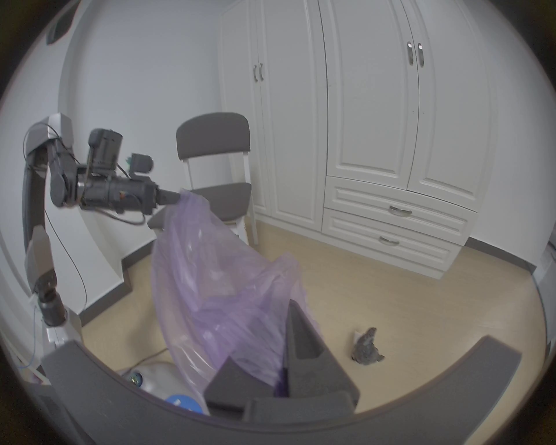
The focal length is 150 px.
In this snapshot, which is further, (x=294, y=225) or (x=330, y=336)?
(x=294, y=225)

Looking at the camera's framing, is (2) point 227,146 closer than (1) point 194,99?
Yes

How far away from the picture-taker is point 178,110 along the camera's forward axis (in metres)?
0.813

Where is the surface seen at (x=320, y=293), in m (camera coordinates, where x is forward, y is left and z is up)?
(0.658, -0.201, -0.333)

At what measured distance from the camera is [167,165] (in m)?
0.911

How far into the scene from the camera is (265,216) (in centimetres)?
121.1

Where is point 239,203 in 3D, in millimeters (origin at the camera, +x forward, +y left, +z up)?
(522, 135, 70)

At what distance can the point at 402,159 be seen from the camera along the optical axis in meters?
0.497

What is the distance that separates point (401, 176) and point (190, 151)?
3.298 ft

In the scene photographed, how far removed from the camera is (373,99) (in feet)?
1.465

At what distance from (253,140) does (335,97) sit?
56.8 cm

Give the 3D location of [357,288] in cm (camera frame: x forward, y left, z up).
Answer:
(65.6, -39.3, -32.1)

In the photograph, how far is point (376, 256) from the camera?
78.9 cm

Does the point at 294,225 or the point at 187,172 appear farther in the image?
the point at 294,225

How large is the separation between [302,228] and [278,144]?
57.1 centimetres

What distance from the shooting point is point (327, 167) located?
724 millimetres

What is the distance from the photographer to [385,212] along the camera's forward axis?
25.20 inches

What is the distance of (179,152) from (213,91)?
2.693 feet

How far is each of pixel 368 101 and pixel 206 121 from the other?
74.2cm

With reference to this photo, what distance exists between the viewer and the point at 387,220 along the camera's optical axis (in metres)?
0.650

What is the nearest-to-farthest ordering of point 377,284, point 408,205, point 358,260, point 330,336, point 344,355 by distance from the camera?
point 344,355, point 330,336, point 408,205, point 377,284, point 358,260

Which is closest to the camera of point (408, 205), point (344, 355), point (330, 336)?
point (344, 355)

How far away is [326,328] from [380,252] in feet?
1.751
